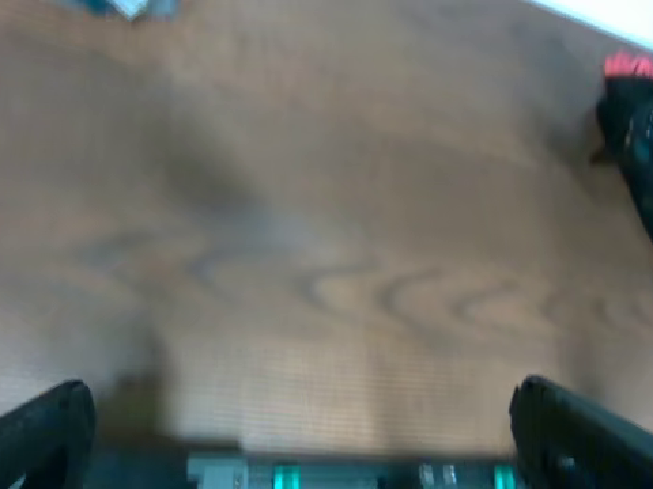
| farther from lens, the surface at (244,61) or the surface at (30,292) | the surface at (244,61) |
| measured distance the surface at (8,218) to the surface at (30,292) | 7.2 cm |
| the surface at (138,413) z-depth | 36.9 cm |
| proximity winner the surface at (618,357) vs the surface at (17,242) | the surface at (17,242) |
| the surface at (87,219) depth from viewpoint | 40.0 cm |
